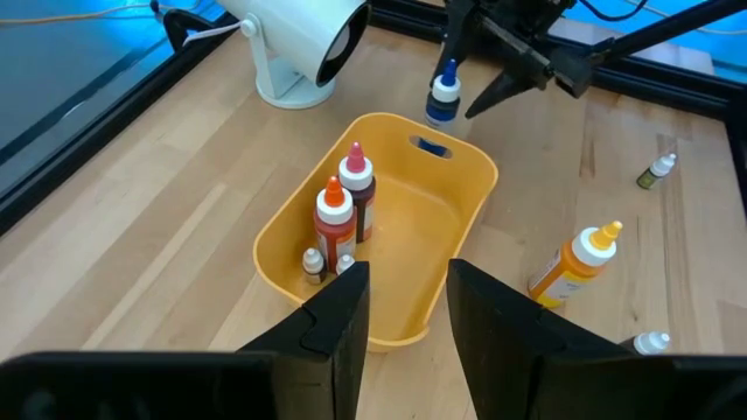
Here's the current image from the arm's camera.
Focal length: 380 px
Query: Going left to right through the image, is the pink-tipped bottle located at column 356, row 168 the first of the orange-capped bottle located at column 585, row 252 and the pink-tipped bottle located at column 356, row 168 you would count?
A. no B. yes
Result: B
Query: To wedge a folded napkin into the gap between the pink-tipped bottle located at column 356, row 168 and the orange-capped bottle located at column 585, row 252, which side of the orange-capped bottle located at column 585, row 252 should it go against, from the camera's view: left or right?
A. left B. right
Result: A
